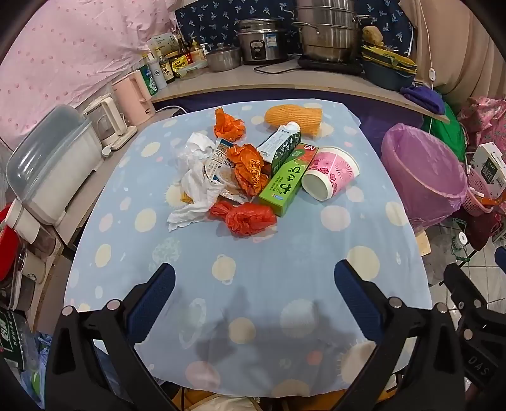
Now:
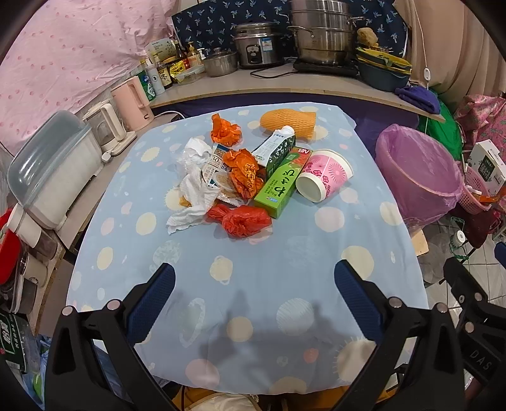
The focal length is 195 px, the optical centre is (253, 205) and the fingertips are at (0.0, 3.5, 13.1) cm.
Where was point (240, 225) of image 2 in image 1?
[244, 223]
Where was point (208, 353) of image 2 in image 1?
[208, 355]
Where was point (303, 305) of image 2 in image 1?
[307, 306]
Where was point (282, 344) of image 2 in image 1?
[284, 346]
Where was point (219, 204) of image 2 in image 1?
[222, 201]
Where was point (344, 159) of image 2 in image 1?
[351, 157]
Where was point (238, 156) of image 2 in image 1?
[242, 152]
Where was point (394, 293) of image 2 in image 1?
[395, 293]
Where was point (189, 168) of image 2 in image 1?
[191, 163]
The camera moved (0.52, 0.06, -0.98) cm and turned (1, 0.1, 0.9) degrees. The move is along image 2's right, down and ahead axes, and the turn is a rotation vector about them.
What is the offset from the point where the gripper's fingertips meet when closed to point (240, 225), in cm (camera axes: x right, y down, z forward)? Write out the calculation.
In image 1: (244, 223)
Lens distortion: small
Corrected for the turn = (244, 223) rotated by (-1, -0.1, -0.9) degrees = (244, 227)
Shift in x = 244 − 240 = 4 px, too small to triangulate
Depth ≈ 26.9 cm
Right of the camera = (x − centre x) × depth ÷ focal length = (240 − 253) × 26.9 ÷ 195 = -1.8 cm
Down from the camera = (y − centre y) × depth ÷ focal length = (225 − 205) × 26.9 ÷ 195 = 2.8 cm
From the fingertips = (right, down, depth) − fingertips = (-1.8, 2.8, 26.9) − (0.0, 3.5, 13.1) = (-1.8, -0.7, 13.8) cm
Between the fingers? no
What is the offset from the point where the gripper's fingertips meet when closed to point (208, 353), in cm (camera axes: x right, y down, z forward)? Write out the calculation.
In image 1: (208, 355)
Lens distortion: too large to triangulate
Depth ≈ 18.8 cm
Right of the camera ≈ -5.7 cm
Down from the camera ≈ 18.7 cm
From the fingertips = (right, down, depth) − fingertips = (-5.7, 18.7, 18.8) − (0.0, 3.5, 13.1) = (-5.7, 15.2, 5.7) cm
Between the fingers? no
